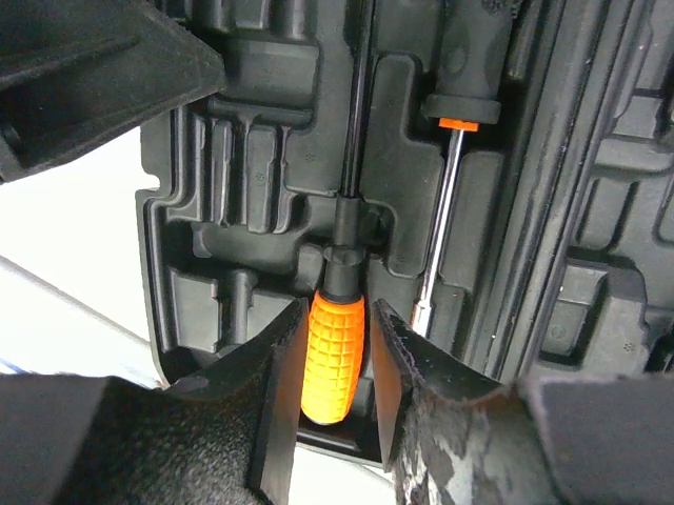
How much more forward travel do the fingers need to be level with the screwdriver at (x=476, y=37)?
~0.052 m
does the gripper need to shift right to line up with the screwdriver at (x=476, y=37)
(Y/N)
Y
